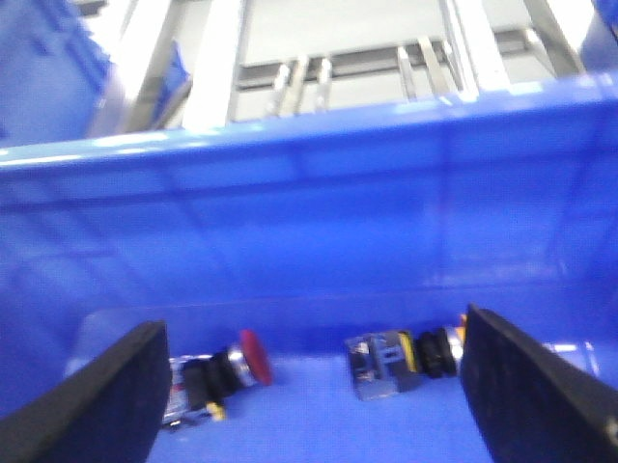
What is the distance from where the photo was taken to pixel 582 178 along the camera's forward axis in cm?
23.8

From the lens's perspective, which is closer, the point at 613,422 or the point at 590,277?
the point at 613,422

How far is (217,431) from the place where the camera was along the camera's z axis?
30.6 centimetres

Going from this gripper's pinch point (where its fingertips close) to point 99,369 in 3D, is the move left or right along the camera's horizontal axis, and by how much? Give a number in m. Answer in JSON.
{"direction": "left", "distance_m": 0.041}

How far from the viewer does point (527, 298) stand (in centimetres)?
32.0

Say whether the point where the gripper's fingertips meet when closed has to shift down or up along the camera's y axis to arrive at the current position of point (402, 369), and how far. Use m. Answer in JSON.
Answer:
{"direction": "down", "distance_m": 0.055}

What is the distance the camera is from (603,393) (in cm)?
7.7

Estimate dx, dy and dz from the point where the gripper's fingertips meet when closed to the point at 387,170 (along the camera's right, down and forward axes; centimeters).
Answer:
(3.8, -5.7, 12.0)

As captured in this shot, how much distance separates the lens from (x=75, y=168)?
0.797 ft

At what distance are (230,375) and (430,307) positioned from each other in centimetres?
14.1

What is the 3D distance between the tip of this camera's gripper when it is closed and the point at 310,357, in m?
0.215

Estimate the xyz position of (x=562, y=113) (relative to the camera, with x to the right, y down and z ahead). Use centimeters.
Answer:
(11.1, -4.6, 20.7)

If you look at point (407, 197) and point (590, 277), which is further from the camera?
point (590, 277)

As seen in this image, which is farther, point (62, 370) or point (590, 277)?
point (62, 370)

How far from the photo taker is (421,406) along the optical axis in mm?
294

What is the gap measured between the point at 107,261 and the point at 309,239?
136 millimetres

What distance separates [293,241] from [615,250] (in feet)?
0.629

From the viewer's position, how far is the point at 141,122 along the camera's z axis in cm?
50.6

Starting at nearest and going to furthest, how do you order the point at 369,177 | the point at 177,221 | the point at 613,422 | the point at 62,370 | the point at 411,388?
the point at 613,422, the point at 369,177, the point at 177,221, the point at 411,388, the point at 62,370

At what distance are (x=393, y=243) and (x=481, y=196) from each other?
0.059 meters

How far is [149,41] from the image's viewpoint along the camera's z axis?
1.918 feet

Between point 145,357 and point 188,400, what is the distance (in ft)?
0.711

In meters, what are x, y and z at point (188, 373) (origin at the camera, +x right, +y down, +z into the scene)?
(-0.074, 0.097, 0.303)

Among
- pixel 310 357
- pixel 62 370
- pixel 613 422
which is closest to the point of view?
pixel 613 422

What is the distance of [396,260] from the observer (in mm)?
301

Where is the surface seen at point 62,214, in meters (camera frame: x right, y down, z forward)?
(-0.139, -0.003, 0.274)

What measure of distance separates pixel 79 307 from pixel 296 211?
7.89 inches
